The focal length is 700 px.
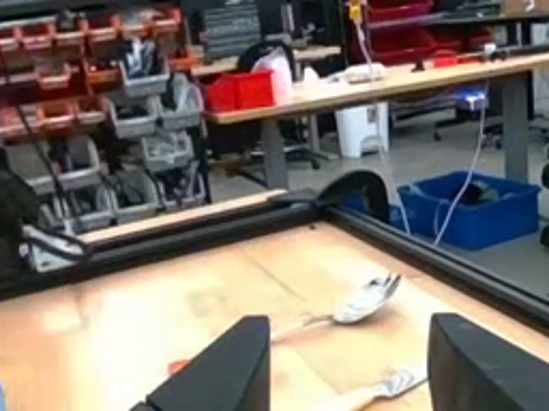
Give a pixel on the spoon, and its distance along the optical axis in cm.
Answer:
(357,298), 58.0 cm

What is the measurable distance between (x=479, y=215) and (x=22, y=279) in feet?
7.904

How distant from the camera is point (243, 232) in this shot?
0.810 meters

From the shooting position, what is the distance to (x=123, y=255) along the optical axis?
766mm

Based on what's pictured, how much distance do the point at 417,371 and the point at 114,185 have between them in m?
2.013

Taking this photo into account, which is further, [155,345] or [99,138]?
[99,138]

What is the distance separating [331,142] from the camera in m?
4.411

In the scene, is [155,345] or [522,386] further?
[155,345]

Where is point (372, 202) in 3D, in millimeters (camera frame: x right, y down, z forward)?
(118, -3, 842)

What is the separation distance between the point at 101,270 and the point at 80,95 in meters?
1.602

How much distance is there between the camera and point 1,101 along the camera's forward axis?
2.178m

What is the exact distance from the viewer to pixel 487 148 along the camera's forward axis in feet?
12.373

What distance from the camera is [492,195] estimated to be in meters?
3.013

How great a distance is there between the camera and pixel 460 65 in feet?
9.771

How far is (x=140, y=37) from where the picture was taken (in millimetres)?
2216

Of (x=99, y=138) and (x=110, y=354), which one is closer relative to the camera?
(x=110, y=354)

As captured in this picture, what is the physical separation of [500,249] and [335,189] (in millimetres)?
2150

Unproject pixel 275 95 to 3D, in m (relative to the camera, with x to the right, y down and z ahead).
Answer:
(0.004, -0.383, 2.433)
